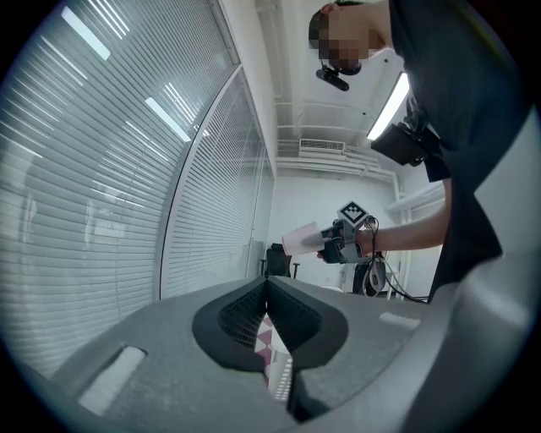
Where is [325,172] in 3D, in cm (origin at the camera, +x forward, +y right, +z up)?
(294.0, 142.5, 104.4)

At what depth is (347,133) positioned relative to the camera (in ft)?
7.326

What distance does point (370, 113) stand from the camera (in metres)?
1.607

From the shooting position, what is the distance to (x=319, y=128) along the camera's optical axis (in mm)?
2337

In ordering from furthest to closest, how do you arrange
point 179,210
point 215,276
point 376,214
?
point 376,214 > point 215,276 > point 179,210

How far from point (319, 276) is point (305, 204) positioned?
5.380 ft

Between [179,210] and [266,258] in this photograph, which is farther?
[266,258]

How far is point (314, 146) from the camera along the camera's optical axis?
7.407ft

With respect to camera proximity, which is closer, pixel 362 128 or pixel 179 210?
pixel 179 210

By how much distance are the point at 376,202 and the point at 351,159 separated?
1.252 metres

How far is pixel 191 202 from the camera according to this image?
550 millimetres

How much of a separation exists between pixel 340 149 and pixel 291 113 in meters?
1.200

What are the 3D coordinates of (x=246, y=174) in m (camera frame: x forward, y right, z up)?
(1.202, -0.217, 0.383)

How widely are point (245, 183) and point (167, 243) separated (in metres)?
0.904

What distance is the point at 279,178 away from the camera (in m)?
3.059

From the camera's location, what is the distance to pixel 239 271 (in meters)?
1.224

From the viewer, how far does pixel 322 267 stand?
2510 millimetres
